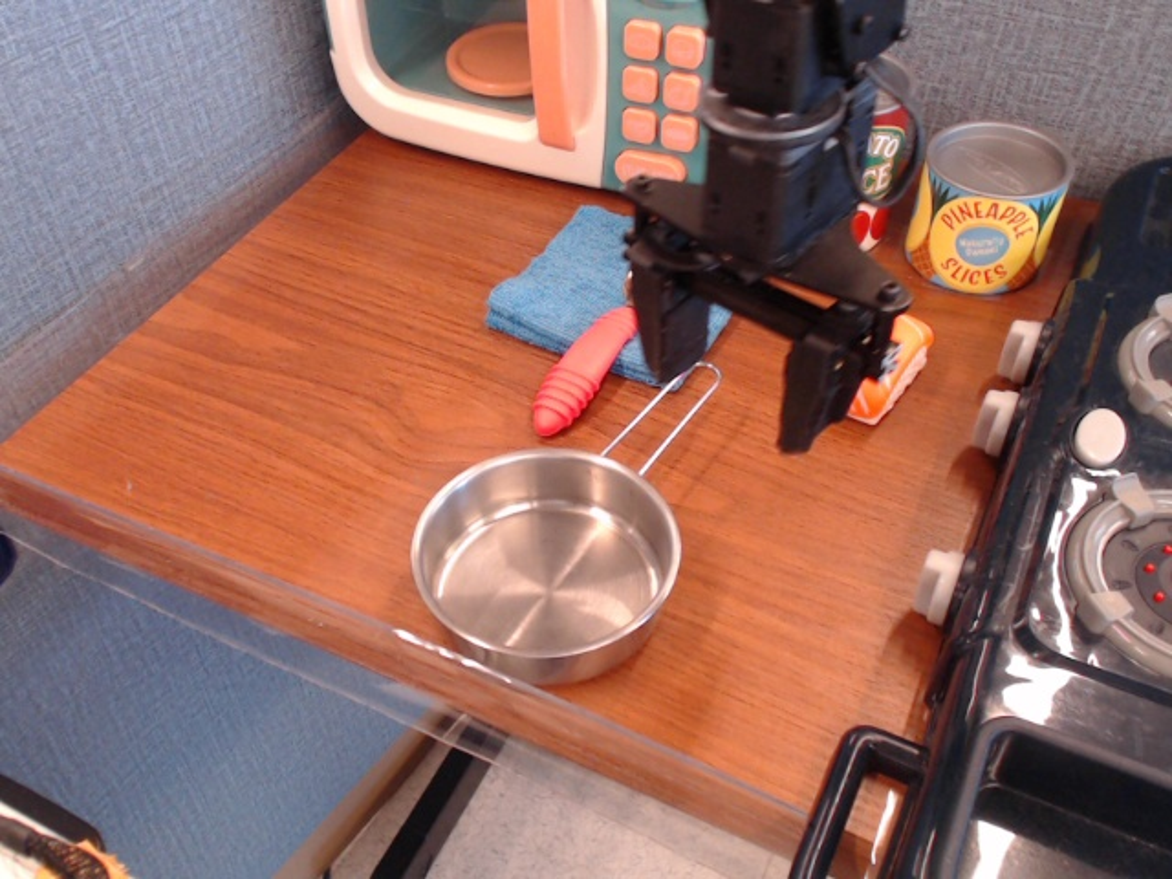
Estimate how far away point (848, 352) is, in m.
0.326
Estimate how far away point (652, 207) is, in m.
0.349
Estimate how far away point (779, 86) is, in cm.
28.7
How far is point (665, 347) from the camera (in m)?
0.377
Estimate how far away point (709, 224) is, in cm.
33.1
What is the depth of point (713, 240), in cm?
33.4
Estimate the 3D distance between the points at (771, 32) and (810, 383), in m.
0.104
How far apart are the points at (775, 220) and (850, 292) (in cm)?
2.9
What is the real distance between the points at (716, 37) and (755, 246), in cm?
6.1
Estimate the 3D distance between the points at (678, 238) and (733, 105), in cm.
6.5
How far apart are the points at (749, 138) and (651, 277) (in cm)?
7.4
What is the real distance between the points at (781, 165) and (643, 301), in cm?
8.0
